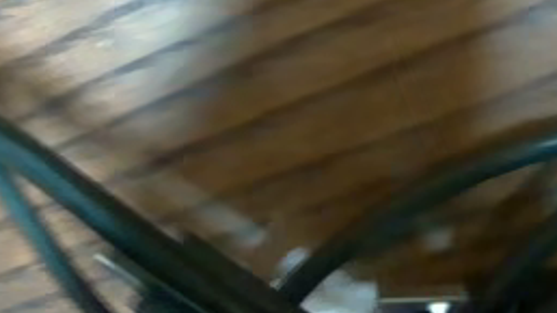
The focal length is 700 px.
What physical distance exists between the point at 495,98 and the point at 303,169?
2.7 centimetres

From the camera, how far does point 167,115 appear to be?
0.098 metres

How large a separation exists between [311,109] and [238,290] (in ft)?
0.089

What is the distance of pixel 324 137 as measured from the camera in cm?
9.6

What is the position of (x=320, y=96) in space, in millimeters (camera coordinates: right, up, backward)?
(6, 8, -94)

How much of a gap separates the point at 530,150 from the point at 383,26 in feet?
0.082

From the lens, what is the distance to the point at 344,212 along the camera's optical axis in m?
0.099

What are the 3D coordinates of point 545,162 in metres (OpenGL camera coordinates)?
(0.035, -0.001, -0.094)

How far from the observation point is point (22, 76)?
9.8cm

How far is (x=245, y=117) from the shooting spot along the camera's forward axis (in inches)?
3.79

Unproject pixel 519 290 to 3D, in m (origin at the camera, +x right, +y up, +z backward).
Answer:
(0.032, -0.018, -0.095)

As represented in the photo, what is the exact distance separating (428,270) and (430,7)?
0.037 meters

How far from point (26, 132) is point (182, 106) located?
23 mm

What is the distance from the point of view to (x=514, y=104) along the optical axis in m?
0.092

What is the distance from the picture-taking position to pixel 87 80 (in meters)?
0.097

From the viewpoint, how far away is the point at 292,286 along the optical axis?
4.03 inches

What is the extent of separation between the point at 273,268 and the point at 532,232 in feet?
0.119

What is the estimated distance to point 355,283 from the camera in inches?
4.05
